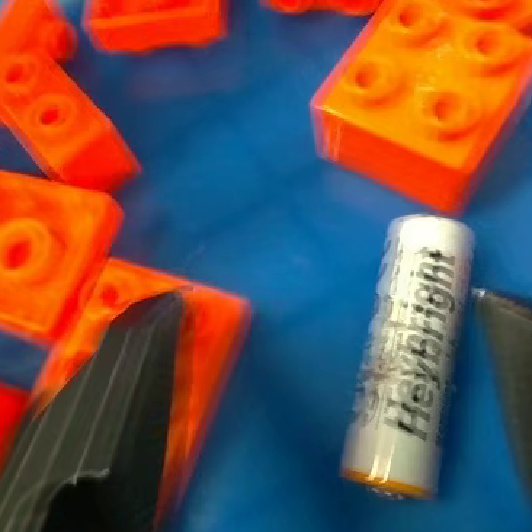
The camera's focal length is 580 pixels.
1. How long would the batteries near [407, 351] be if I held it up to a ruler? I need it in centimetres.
5.0
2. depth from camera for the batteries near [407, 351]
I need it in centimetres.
9.7
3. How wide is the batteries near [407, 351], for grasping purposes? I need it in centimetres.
1.5
